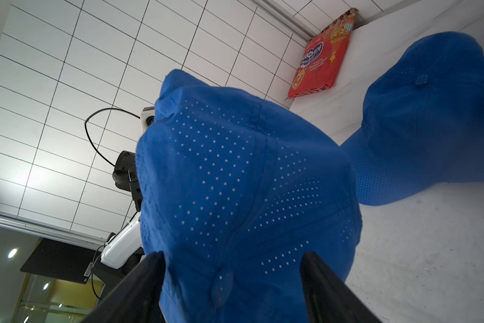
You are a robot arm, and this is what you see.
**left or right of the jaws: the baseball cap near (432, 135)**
right

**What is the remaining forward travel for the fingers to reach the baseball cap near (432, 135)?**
about 164 millimeters

